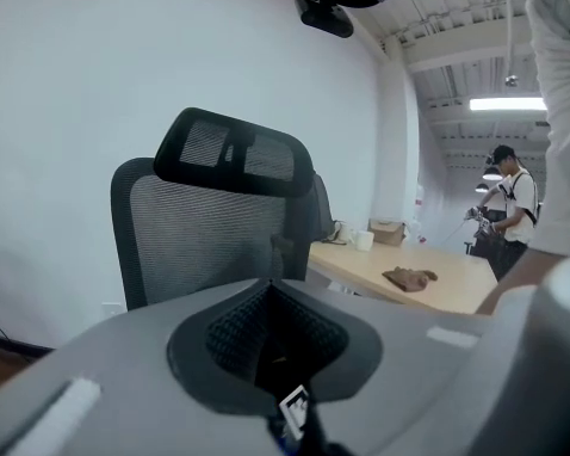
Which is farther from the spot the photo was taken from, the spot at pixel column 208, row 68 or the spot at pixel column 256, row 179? spot at pixel column 208, row 68
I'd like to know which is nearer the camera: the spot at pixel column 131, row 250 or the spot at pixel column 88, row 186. spot at pixel column 131, row 250
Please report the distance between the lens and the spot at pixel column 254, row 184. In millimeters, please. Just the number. 435
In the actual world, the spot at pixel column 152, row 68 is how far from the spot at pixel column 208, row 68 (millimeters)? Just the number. 265
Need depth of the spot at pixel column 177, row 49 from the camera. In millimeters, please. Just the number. 481
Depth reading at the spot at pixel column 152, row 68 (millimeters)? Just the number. 453
